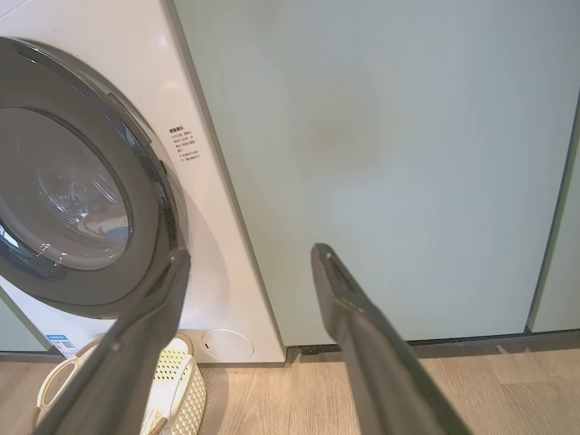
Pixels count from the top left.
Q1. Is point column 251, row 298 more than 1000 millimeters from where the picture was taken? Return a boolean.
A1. false

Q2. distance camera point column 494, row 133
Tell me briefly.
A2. Point column 494, row 133 is at a depth of 359 millimeters.

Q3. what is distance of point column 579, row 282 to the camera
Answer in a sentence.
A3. Looking through the camera, point column 579, row 282 is about 466 millimeters away.

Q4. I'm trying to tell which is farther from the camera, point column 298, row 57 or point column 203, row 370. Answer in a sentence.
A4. Between point column 298, row 57 and point column 203, row 370, the object deeper in the scene is point column 203, row 370.

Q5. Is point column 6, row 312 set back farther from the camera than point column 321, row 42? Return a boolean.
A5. true

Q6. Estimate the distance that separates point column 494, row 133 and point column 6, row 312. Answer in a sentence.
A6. Measured in 3D, the distance from point column 494, row 133 to point column 6, row 312 is 996 millimeters.

